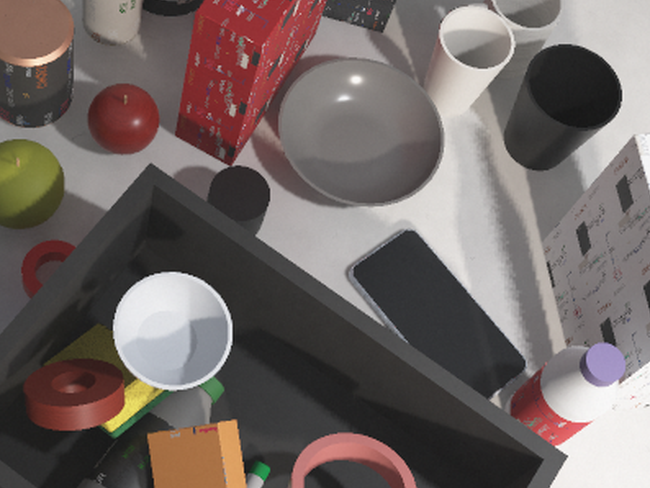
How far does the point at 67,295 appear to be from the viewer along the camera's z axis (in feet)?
3.066

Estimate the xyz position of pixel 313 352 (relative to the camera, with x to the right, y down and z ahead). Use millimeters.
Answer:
(-9, 88, 1027)

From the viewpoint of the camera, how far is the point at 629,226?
3.199ft

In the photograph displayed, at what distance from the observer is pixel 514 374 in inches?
42.31

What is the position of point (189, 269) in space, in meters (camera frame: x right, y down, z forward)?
(-0.113, 0.021, 1.046)

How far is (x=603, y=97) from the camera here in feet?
3.683

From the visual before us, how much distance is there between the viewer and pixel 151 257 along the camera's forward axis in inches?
41.74

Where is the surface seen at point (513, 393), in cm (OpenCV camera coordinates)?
(15.7, 12.5, 106.8)

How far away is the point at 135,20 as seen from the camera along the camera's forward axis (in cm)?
111.6

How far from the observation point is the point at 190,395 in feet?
3.180

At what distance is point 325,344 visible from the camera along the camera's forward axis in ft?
3.285

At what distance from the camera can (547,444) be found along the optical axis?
0.934 metres
